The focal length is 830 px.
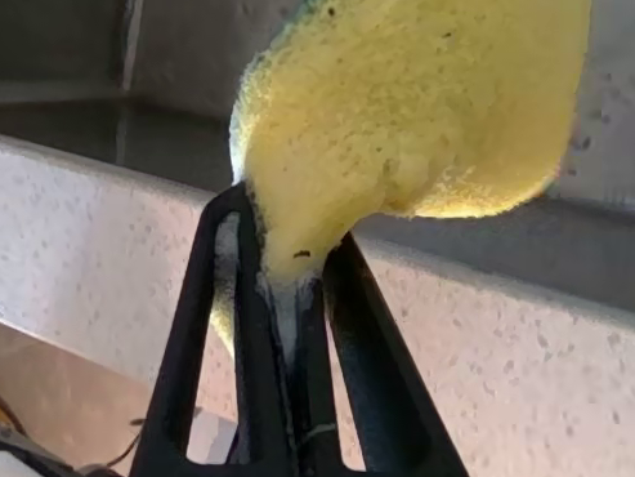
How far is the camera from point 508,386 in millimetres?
348

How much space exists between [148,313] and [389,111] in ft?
1.01

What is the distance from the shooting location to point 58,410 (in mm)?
1644

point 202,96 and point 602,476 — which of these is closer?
point 602,476

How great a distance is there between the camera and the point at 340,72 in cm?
12.5

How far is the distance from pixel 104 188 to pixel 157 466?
338 mm

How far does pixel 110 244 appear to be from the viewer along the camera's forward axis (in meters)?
0.42

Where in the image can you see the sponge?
(435,43)

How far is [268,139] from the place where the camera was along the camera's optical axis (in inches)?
4.88

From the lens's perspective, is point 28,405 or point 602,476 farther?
point 28,405

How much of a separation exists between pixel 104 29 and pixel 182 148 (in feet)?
0.63

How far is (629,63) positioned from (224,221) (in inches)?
17.17

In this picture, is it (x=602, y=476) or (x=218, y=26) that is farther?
(x=218, y=26)

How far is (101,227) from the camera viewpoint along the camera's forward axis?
417 millimetres

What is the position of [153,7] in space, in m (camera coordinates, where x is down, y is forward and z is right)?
(-0.181, 0.635, -0.129)

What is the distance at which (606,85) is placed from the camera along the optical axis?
0.51m

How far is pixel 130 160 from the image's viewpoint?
1.450 ft

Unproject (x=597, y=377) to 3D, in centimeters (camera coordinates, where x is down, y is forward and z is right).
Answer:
(5.3, 33.4, 10.4)
